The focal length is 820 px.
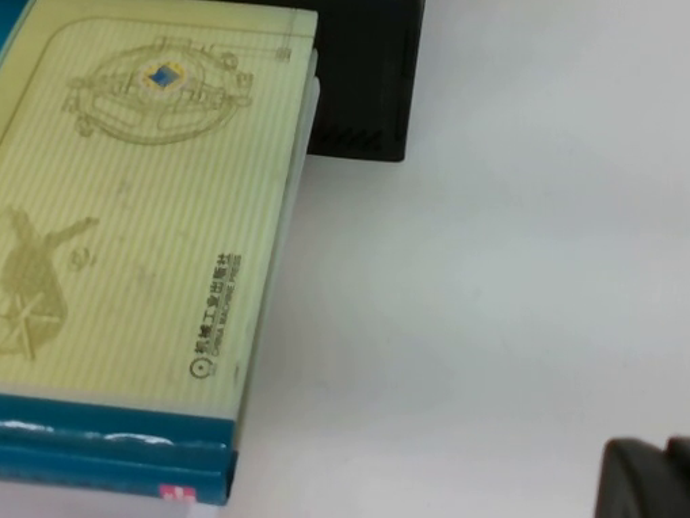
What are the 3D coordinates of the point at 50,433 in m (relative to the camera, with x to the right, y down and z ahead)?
(-0.080, 0.047, 0.222)

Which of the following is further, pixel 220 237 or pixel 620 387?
pixel 620 387

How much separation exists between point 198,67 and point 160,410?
137 mm

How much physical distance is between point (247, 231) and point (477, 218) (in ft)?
0.470

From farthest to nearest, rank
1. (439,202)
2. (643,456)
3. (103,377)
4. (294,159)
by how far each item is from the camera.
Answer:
1. (439,202)
2. (294,159)
3. (103,377)
4. (643,456)

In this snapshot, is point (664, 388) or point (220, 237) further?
point (664, 388)

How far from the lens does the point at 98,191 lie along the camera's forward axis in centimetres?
26.7

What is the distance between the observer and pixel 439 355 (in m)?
0.333

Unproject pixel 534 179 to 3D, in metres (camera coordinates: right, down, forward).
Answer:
(0.088, -0.037, 0.385)

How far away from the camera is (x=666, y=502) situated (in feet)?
0.308

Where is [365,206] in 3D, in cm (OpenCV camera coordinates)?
(0.9, -2.4, 37.5)

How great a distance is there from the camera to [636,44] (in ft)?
1.436

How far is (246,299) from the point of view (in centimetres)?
24.7

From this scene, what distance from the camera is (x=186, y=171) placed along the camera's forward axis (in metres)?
0.274

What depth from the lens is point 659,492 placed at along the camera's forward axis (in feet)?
0.316

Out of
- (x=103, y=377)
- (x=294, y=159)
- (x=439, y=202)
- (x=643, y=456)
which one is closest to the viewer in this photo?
(x=643, y=456)

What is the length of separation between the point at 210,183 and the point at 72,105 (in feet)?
0.200

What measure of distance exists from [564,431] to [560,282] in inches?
2.68

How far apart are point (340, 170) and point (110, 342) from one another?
17.7cm

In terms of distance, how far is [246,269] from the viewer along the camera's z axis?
0.253 metres

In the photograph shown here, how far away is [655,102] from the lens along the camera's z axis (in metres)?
0.415

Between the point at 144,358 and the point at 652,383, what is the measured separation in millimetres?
203

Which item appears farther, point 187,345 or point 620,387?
point 620,387
